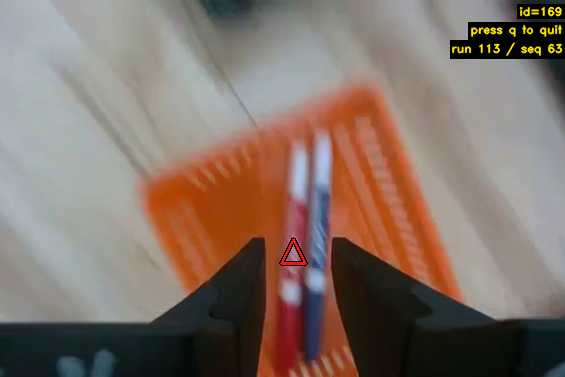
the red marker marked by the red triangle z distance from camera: 19.6 centimetres.
